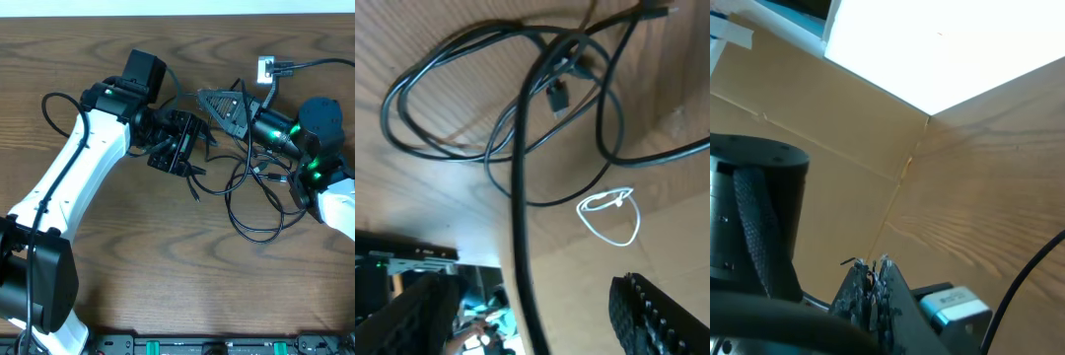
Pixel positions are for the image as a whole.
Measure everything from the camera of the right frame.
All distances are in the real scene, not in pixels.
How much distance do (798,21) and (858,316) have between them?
2.848ft

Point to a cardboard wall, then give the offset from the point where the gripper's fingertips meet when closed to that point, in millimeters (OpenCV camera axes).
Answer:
(801,108), offset (-223, -216, 740)

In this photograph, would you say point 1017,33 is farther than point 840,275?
No

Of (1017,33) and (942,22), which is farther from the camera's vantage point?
(942,22)

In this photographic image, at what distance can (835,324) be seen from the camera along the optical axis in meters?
0.057

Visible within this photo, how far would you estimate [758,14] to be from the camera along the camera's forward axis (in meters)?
0.776

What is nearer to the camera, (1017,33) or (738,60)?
(1017,33)

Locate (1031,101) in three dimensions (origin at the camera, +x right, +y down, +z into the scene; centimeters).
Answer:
(23.1, -12.4, 53.1)

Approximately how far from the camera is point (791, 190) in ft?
0.469

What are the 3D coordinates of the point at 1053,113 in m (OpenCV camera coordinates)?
(0.235, -0.091, 0.468)

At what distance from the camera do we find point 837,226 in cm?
87.2

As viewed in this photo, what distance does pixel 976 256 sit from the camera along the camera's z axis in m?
0.481

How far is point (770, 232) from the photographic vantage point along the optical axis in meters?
0.136

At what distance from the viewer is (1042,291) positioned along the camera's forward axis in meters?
0.356

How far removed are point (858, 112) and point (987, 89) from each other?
353 mm

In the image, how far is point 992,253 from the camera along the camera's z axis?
452mm

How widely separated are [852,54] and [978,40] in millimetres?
360

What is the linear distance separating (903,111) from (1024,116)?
0.448 metres
